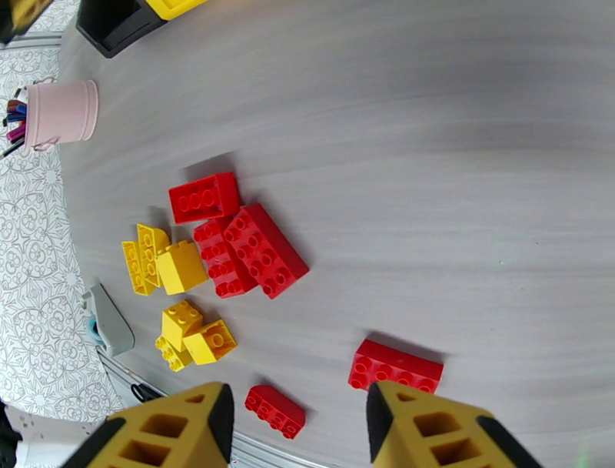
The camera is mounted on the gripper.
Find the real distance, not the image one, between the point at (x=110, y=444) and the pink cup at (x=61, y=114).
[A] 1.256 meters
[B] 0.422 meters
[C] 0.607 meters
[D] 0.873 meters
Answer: [B] 0.422 meters
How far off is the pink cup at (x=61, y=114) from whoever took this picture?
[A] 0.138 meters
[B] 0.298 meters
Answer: [B] 0.298 meters
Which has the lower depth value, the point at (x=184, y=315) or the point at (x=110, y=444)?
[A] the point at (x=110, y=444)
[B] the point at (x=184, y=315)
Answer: [A] the point at (x=110, y=444)
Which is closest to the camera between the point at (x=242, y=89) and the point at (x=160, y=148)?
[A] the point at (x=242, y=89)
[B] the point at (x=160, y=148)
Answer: [A] the point at (x=242, y=89)
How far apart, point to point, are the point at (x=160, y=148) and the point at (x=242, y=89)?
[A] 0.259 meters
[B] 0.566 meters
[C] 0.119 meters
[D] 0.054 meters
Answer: [C] 0.119 meters
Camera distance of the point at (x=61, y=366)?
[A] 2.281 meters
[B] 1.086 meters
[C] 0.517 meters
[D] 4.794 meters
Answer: [C] 0.517 meters
